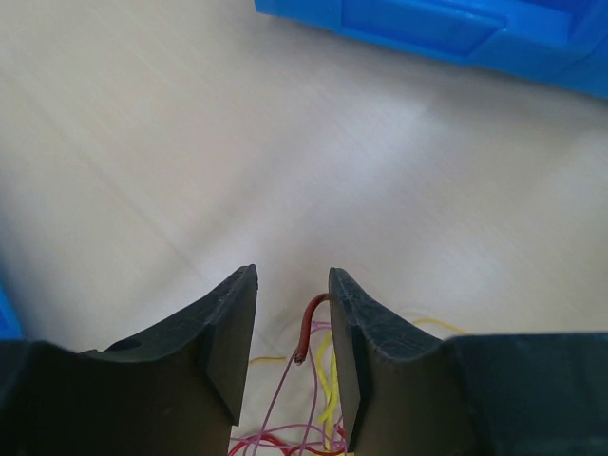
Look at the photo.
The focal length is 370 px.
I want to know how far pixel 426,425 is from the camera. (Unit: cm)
4 cm.
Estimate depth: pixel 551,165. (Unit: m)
0.21 m.
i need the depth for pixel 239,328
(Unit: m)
0.12 m.
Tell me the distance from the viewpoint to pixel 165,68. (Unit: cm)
21 cm.
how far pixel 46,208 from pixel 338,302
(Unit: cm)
19 cm.
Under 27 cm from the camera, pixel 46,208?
Yes.
